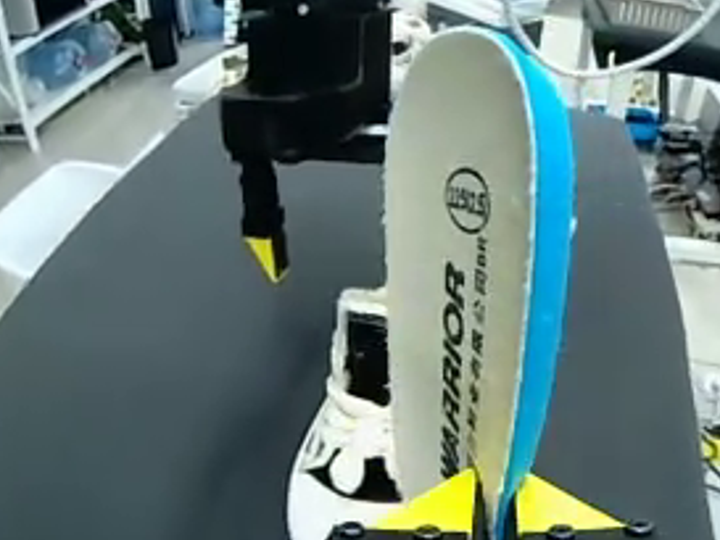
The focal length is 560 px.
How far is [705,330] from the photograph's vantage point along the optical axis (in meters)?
1.370

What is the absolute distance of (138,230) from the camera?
0.631 metres

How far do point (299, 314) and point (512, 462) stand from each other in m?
0.407

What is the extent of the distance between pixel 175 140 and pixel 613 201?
61.6cm

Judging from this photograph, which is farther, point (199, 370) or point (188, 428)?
point (199, 370)

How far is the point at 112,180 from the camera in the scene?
1.069m

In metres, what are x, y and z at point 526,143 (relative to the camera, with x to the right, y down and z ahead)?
(0.027, -0.021, 0.087)

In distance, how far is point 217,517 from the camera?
14.06 inches

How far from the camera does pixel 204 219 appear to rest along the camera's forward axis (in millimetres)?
626

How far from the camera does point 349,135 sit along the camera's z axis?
278mm

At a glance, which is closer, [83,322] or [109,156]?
[83,322]

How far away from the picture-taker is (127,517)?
1.182ft

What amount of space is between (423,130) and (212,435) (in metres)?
0.352

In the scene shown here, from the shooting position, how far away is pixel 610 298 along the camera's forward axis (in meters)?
0.468

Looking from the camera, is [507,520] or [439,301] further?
[439,301]

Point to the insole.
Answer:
(481, 262)

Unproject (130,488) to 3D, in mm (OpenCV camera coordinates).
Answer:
(-184, 161, 379)

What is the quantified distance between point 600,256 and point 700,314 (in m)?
1.188
